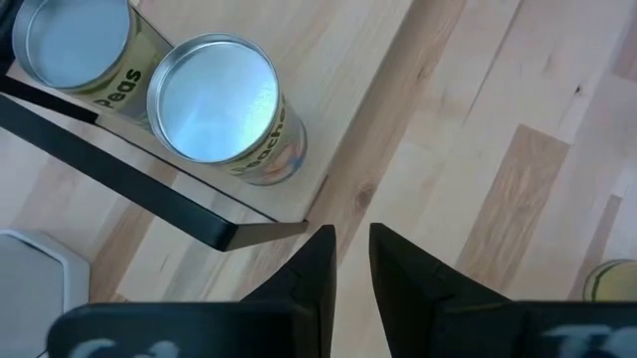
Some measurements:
- Which direction, left or right, aligns the end effector with the silver-topped can near [90, 49]?
- left
- sideways + vertical offset from gripper axis to the silver lid near [213, 92]
No need to be exact. Write numbers in words.
- left by seven centimetres / up by four centimetres
- you need to point at the silver-topped can near [90, 49] - up or down in your camera picture?
- up
